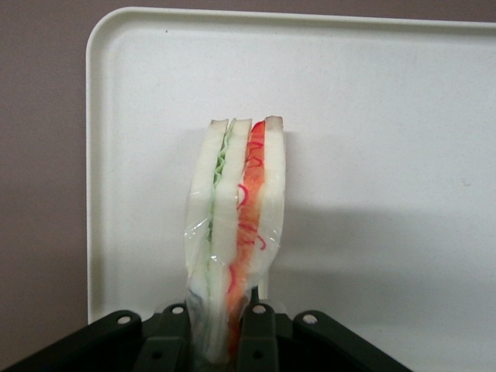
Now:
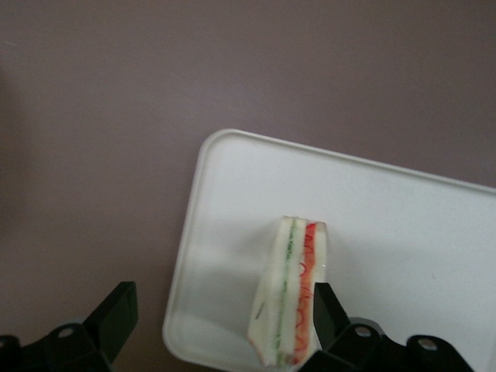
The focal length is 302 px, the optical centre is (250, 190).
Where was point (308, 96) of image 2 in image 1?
out of view
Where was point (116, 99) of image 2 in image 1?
out of view
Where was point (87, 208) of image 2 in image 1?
out of view
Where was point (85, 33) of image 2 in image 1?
out of view
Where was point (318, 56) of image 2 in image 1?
out of view
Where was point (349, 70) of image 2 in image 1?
out of view
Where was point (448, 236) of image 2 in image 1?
[478, 119]
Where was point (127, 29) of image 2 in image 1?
out of view
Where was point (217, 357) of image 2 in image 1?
hidden
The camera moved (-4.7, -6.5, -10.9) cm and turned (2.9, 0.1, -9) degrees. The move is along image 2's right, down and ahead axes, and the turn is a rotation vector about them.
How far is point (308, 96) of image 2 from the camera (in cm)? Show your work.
Same point in image 1: out of view, so can't triangulate
Estimated depth ~ 32.3 cm
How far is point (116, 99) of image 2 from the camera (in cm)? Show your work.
Same point in image 1: out of view, so can't triangulate
Estimated depth ~ 33.4 cm
